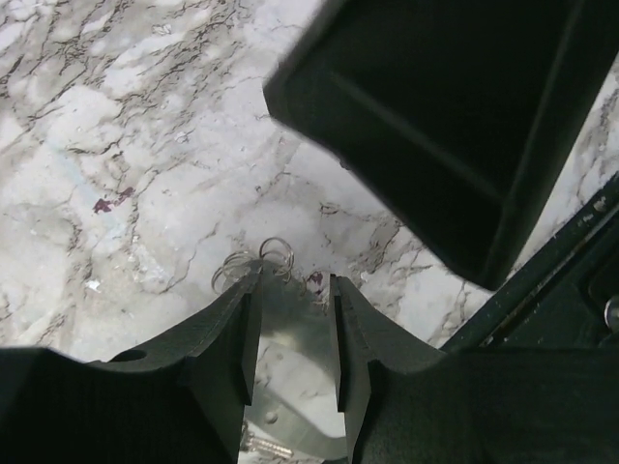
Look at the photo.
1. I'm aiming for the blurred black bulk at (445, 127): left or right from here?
right
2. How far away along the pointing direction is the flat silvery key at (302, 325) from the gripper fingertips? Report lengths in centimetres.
3.0 cm
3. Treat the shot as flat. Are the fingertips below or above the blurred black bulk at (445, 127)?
below
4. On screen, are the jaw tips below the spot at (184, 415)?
no
